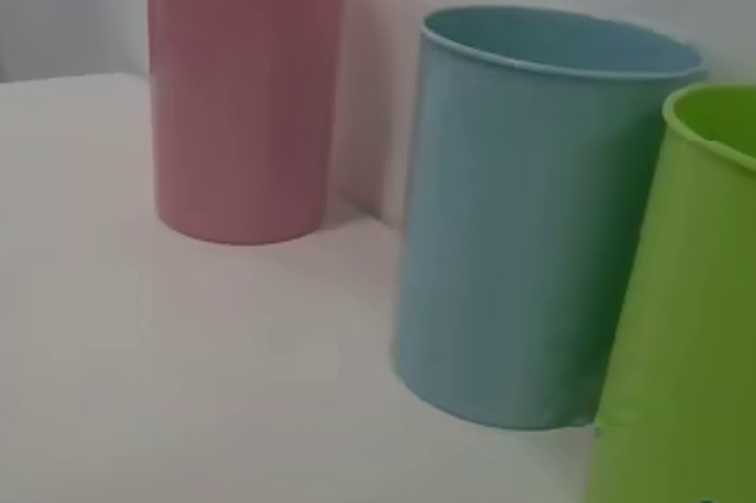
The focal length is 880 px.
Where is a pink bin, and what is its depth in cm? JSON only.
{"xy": [242, 57], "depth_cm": 64.8}
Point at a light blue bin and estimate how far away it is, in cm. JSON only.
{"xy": [531, 173], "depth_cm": 45.5}
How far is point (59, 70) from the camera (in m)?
1.292
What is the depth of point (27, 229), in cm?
71.1
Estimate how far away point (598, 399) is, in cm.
54.0
